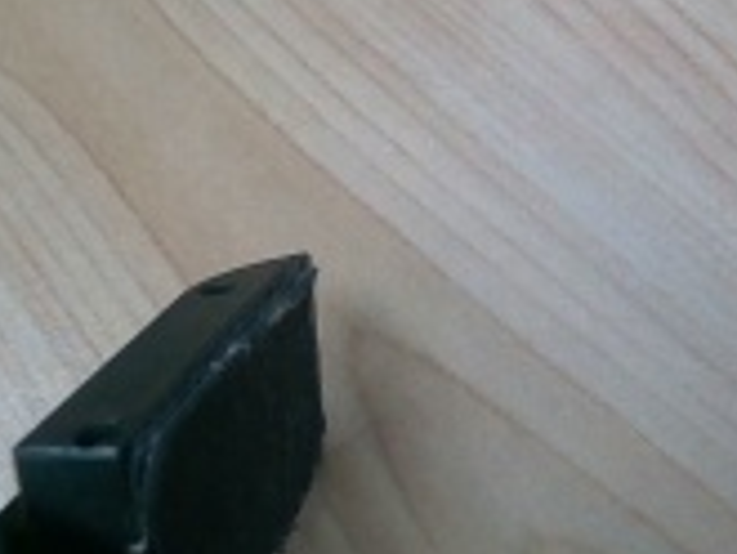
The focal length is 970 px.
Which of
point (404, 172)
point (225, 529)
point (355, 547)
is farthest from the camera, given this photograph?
point (404, 172)

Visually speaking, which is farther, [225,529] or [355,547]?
[355,547]

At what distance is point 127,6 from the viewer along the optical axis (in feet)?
0.47

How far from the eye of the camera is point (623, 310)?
0.11 meters

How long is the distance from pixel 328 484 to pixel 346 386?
1.1 cm

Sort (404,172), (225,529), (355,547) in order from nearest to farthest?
(225,529) < (355,547) < (404,172)

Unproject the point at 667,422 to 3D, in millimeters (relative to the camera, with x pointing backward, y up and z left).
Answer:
(-100, -16, -32)

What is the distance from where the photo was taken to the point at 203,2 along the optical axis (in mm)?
143

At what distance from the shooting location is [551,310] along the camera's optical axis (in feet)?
0.36

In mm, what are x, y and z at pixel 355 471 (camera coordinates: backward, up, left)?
(-105, -21, 1)

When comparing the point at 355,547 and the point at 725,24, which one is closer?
the point at 355,547

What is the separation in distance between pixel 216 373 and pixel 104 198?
6.3 centimetres

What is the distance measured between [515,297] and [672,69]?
0.04 m

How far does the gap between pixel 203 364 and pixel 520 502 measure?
0.141ft

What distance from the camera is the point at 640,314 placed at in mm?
107

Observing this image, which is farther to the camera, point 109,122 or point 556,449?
point 109,122

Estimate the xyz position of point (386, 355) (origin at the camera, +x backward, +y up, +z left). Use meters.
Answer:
(-0.111, -0.009, -0.002)

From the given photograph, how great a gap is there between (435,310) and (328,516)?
2.6 cm

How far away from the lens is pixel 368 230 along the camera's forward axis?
0.12m

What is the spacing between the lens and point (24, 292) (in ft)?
0.41

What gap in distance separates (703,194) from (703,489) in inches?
1.44

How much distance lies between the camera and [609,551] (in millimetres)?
96

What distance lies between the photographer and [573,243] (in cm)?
11.3
